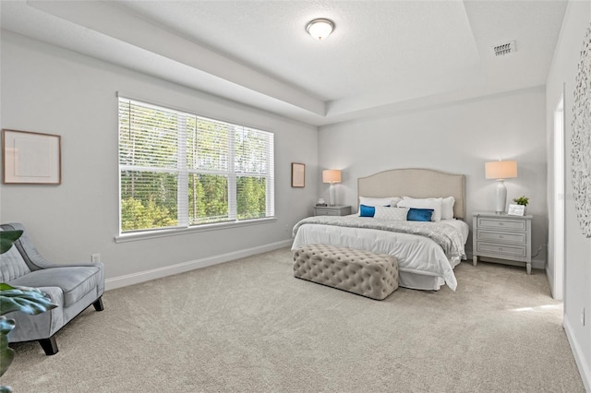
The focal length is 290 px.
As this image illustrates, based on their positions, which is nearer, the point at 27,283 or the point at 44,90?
the point at 27,283

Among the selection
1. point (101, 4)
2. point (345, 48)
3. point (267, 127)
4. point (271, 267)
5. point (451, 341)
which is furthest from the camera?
point (267, 127)

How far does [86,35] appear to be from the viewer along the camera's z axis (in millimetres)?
2779

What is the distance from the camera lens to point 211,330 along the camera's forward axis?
2.38 meters

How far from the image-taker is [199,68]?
11.5 feet

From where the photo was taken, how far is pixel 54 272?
2.40 m

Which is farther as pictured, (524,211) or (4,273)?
(524,211)

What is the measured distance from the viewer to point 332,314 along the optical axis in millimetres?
2670

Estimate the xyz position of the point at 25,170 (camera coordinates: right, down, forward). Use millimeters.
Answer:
(-2565, -250, 2789)

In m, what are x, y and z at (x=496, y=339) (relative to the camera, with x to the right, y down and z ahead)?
(1.50, 1.07, 2.19)

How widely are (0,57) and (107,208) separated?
64.8 inches

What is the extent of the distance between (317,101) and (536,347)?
4.62 metres

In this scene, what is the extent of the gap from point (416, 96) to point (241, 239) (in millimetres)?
3604

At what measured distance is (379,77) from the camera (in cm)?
449

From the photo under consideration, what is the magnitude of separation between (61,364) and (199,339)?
2.85 feet

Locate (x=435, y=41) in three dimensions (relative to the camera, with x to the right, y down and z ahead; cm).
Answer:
(162, -179, 339)

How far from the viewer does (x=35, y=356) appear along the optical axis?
2020 mm

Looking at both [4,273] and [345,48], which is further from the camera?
[345,48]

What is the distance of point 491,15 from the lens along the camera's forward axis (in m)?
2.48

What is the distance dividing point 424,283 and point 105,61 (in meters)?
4.34

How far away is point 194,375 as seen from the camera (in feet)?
5.94

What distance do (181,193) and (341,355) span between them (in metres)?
3.04

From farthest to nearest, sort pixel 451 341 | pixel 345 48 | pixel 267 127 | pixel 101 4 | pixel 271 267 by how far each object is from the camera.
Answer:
pixel 267 127 → pixel 271 267 → pixel 345 48 → pixel 101 4 → pixel 451 341
